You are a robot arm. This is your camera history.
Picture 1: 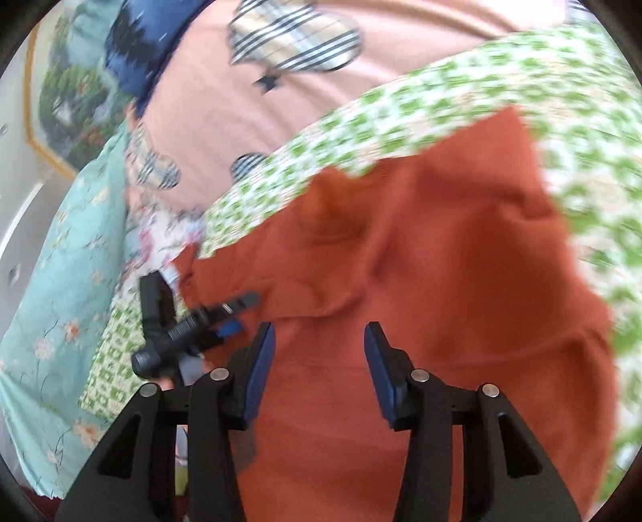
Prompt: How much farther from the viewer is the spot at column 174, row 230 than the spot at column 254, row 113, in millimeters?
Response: Close to 251 mm.

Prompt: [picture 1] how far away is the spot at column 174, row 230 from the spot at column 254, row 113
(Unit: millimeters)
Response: The distance is about 427 mm.

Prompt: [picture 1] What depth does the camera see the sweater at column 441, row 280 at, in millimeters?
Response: 166 mm or so.

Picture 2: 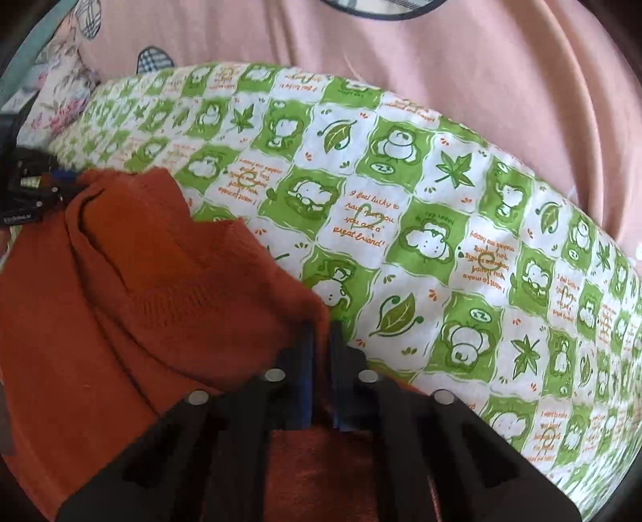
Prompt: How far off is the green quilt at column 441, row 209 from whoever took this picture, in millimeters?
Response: It's 132 mm away.

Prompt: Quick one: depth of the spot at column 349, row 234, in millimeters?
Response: About 138 mm.

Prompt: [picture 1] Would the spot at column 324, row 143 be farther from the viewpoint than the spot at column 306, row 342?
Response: yes

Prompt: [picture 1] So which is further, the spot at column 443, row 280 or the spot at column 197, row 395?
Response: The spot at column 443, row 280 is deeper.

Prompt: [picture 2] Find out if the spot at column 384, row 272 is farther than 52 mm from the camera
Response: yes

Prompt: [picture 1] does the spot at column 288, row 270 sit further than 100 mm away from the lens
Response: yes

